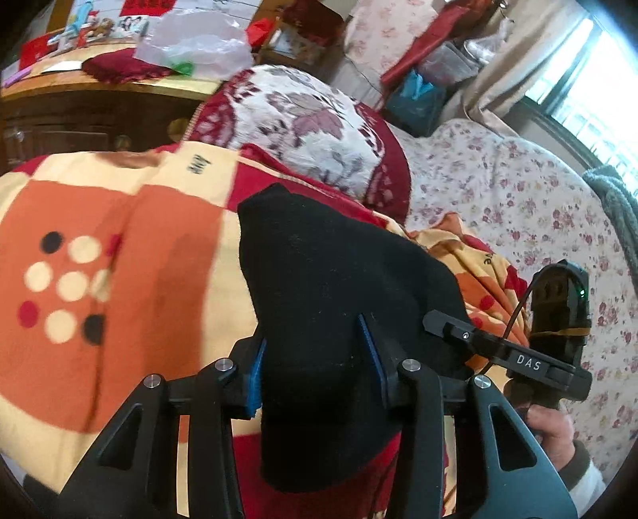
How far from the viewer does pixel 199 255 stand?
0.705 ft

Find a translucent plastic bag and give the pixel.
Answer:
(195, 44)

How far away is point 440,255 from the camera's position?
18.45 inches

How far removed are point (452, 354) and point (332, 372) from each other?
12.0 cm

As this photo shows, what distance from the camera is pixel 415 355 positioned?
0.479 feet

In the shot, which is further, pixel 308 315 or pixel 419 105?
pixel 419 105

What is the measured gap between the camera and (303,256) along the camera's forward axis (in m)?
0.111

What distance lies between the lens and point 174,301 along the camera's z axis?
18.2cm

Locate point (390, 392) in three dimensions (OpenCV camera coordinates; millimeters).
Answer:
(24, 42, 68)

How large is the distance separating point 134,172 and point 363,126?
1.652 feet

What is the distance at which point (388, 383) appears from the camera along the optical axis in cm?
7.1

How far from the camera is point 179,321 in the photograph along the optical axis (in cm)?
17.7

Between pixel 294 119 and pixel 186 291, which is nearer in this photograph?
pixel 186 291

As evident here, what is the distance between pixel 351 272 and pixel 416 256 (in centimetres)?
8.3

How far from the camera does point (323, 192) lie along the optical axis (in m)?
0.431

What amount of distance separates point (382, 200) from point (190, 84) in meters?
0.577

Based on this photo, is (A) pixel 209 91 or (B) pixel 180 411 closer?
(B) pixel 180 411

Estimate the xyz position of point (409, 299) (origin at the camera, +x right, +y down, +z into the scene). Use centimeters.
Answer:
(6.5, 2.7, 16.1)
